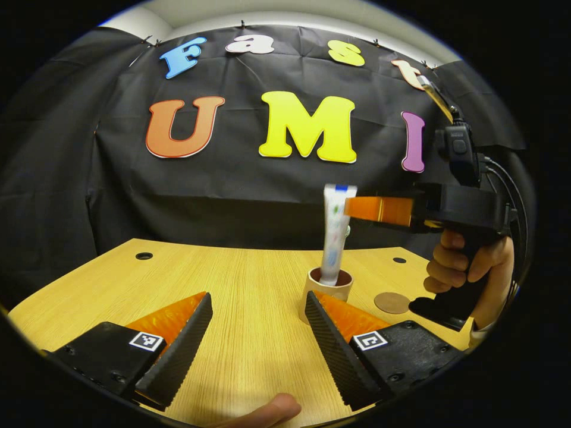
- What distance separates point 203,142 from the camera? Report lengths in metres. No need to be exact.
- Somewhere near 0.56 m.
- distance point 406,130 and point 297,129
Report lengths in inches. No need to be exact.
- Looks like 20 in.
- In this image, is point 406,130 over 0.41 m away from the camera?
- yes
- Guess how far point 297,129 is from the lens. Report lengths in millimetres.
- 594 mm from the camera.
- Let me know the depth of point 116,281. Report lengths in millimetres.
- Estimated at 260 mm.
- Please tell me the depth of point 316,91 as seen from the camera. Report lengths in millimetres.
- 578 mm.
